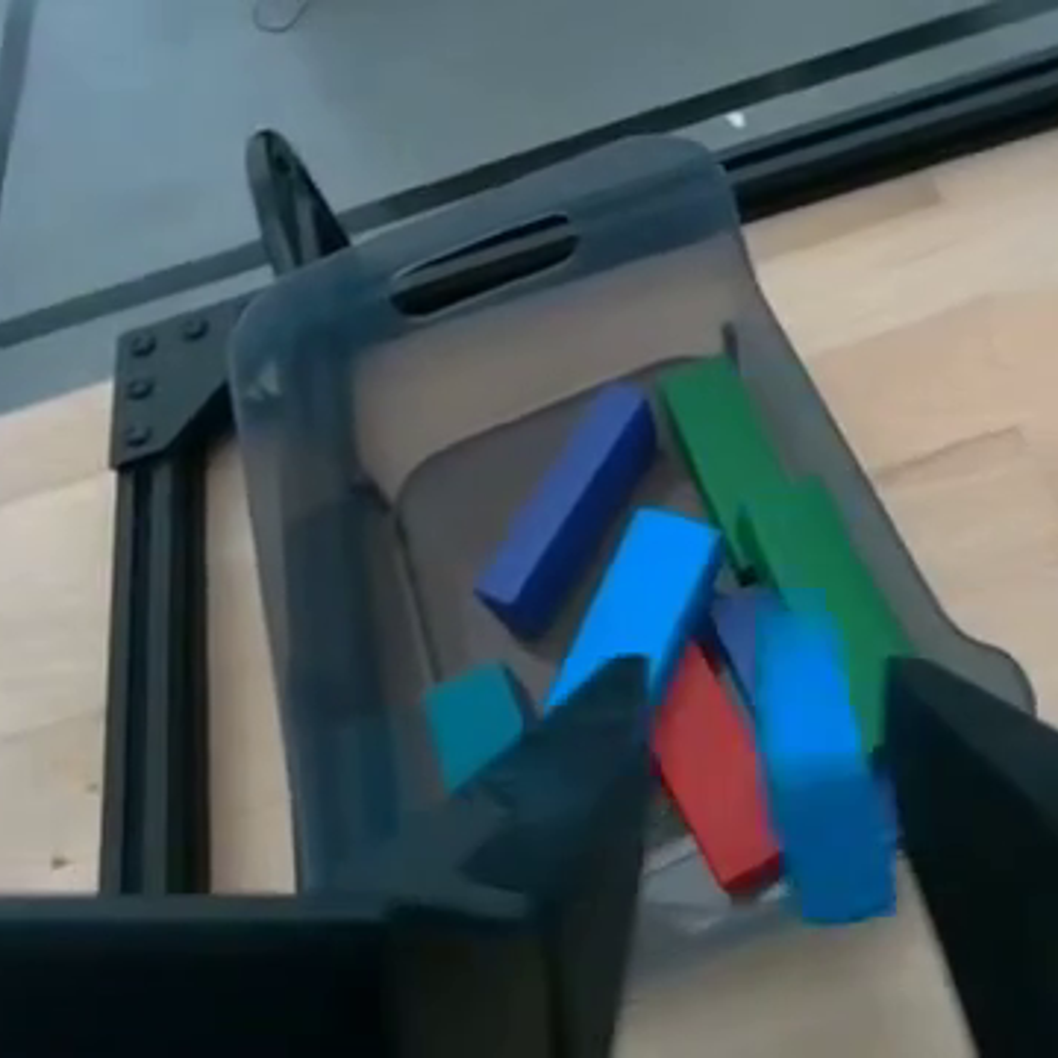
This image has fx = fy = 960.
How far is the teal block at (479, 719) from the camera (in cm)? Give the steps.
Physical span: about 2.7 cm
Endpoints: (434, 742), (523, 697)
Span in the image = sqrt((523 - 434)^2 + (742 - 697)^2) = 100 px
Distance from the camera = focal length * physical span / span in the image = 960 * 2.7 / 100 = 25.9 cm
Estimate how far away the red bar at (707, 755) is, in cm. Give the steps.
Physical span: about 5.6 cm
Endpoints: (673, 676), (763, 886)
Span in the image = sqrt((763 - 673)^2 + (886 - 676)^2) = 228 px
Distance from the camera = focal length * physical span / span in the image = 960 * 5.6 / 228 = 23.6 cm
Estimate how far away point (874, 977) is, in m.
0.227
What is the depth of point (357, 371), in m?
0.337
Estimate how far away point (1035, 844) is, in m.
0.067
